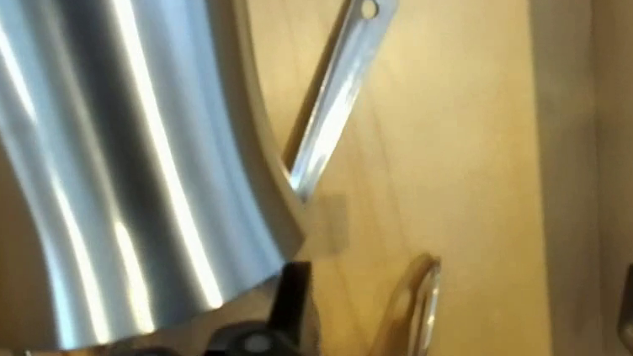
From where the camera stands, is the thin metal handle at [424, 324] or the surface at [289, 172] closer?
surface at [289, 172]
What's the distance to the surface at [602, 176] from the camera position? I need it in cm. Digits only.
26.8
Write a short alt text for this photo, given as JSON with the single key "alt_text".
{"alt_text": "Blurry close-up of a large, shiny curved metal object beside a thin metal handle with a hole in its end, on a tan surface"}
At what distance from the camera does the surface at [402, 82] appear? I need it in cm. Digits only.
22.5
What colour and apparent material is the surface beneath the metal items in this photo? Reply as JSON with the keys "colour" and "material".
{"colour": "light tan", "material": "wood"}
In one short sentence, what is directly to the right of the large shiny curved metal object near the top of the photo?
A thin, flat metal handle is next to it on the right.
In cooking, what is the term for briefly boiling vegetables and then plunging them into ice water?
Blanching
camera to the surface at [373, 196] distance pls
I need it in cm. Digits only.
23.0
